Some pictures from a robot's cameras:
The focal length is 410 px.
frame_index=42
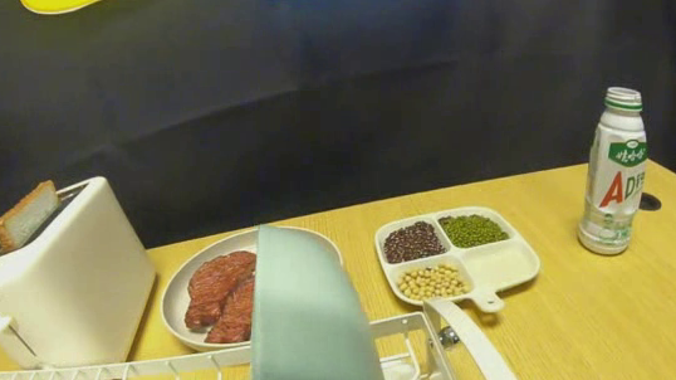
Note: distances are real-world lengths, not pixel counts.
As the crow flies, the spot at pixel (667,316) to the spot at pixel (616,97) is 0.24 m.
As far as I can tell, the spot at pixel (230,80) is 0.57 m from the camera.
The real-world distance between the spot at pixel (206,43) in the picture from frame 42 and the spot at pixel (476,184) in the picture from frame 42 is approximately 0.46 m.
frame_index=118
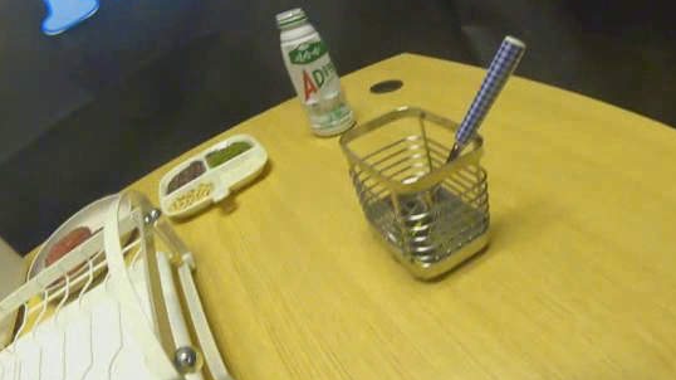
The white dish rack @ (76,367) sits 0.30 m from the camera.
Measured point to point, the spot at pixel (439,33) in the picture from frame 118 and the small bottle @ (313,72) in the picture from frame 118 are 0.62 m apart.
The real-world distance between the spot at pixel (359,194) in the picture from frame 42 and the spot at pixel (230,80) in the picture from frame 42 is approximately 0.29 m.
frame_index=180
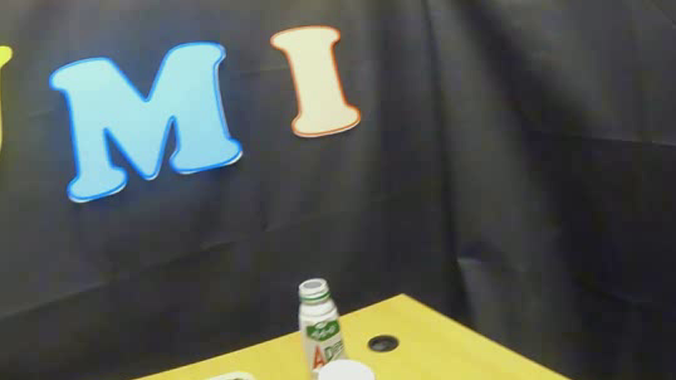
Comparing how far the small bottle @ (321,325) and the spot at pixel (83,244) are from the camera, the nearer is the small bottle @ (321,325).
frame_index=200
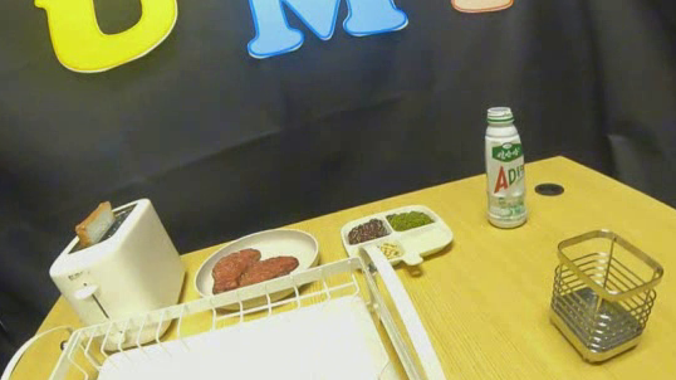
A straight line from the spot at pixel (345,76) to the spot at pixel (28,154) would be 0.69 m long.
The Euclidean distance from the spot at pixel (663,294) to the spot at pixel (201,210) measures 0.80 m.
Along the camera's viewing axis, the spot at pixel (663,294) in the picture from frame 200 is 0.34 m out.
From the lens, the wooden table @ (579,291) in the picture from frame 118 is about 0.22 m away.
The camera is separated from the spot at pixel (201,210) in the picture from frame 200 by 0.81 m.
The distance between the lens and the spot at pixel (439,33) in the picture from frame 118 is 0.95 m.
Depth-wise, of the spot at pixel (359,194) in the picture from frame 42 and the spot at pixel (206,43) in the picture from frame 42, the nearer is the spot at pixel (206,43) in the picture from frame 42.
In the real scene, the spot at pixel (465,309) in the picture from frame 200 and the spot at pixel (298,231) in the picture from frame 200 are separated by 0.35 m, point to point.
